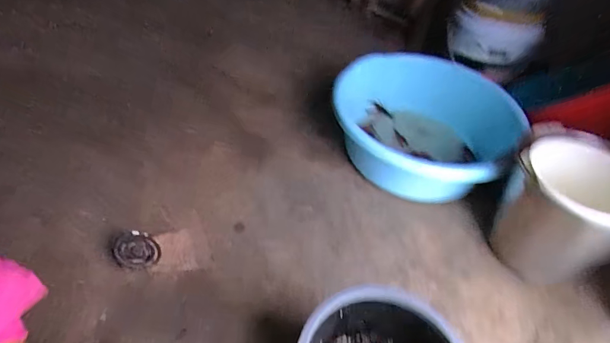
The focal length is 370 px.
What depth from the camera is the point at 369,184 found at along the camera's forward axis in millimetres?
1089

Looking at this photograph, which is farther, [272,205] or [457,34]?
[457,34]

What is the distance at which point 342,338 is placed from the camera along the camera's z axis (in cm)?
68.8

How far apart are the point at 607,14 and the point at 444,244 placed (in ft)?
2.807

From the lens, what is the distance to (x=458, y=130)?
1240 mm

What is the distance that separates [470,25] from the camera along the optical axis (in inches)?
49.68

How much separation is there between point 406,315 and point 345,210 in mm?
392

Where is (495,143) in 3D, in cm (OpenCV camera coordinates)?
(62.5, -9.2, 120.4)

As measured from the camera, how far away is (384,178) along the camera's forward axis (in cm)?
101.5

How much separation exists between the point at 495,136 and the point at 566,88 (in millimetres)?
317

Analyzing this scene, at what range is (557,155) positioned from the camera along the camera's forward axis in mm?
857

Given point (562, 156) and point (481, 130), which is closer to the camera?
point (562, 156)

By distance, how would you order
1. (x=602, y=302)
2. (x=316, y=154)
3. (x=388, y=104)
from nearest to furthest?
(x=602, y=302) < (x=316, y=154) < (x=388, y=104)

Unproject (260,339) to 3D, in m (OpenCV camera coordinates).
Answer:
(-0.099, 0.375, 0.822)

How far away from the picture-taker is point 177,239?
0.913 m

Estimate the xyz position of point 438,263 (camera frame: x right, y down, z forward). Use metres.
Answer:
(0.352, 0.241, 0.965)

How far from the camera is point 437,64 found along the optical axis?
1.176 metres

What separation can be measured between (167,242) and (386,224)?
0.577 meters

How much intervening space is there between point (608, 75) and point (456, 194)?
67.2 centimetres

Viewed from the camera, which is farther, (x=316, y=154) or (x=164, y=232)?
(x=316, y=154)

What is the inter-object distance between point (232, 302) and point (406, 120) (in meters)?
0.833

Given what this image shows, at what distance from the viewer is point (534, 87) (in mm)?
1281

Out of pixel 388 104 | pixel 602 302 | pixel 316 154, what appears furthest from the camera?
pixel 388 104
